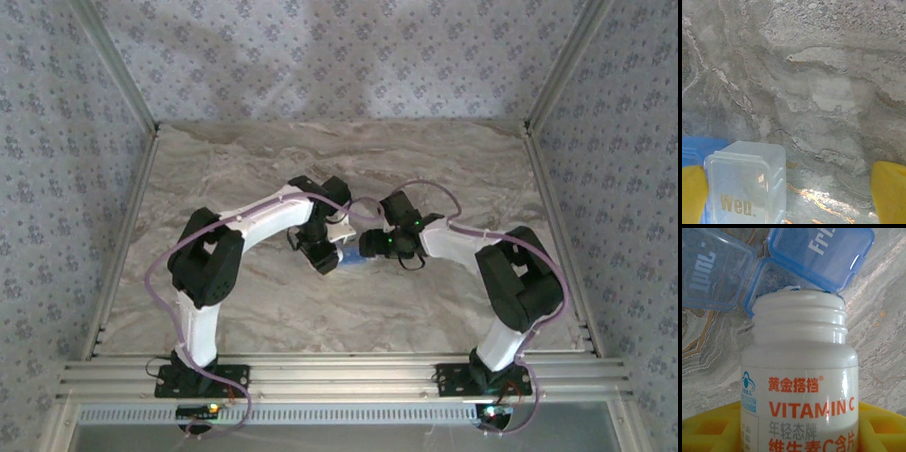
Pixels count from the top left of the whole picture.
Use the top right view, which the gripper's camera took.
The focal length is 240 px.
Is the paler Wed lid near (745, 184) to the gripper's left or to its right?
left
